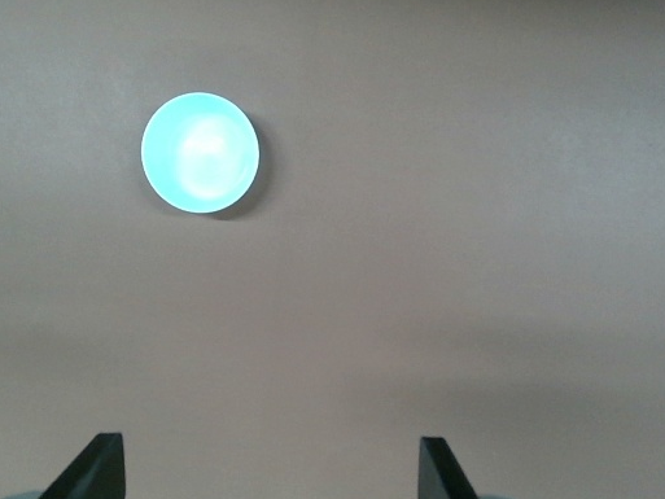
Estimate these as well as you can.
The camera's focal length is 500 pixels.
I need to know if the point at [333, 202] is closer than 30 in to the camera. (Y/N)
Y
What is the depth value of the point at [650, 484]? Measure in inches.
23.5
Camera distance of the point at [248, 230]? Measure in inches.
22.0
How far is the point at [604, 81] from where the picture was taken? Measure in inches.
21.7
